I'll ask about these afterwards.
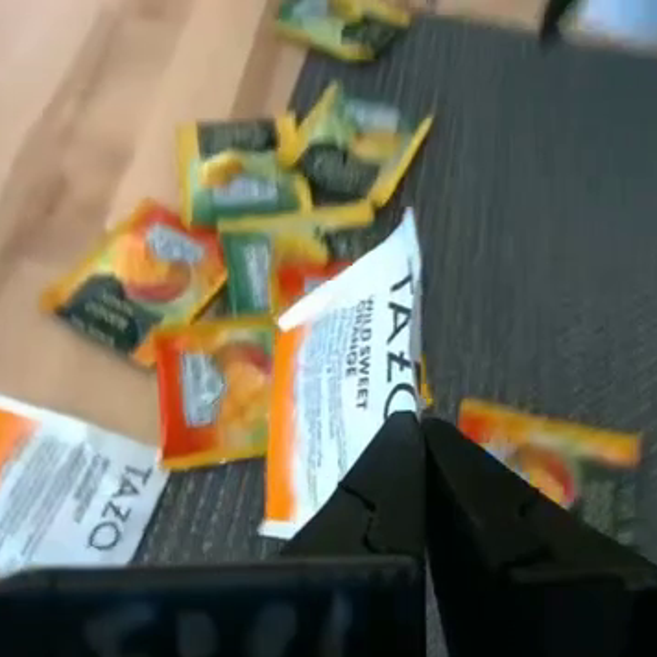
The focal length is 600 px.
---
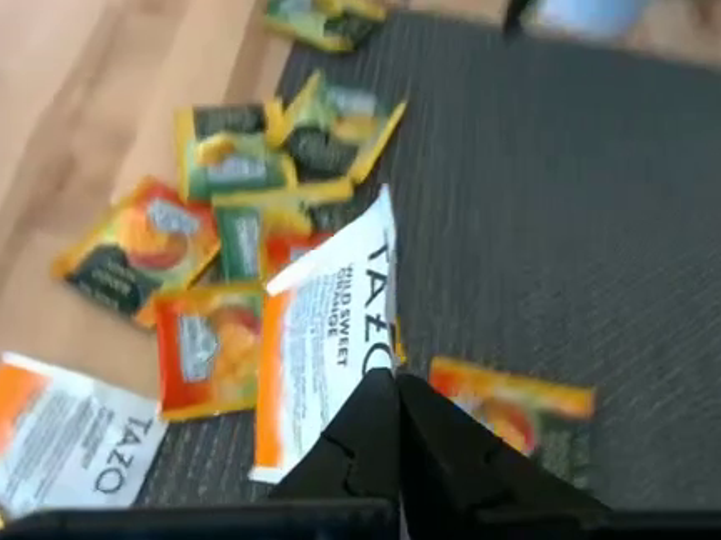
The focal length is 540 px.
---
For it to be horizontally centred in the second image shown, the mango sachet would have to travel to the right.
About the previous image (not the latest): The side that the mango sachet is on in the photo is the left.
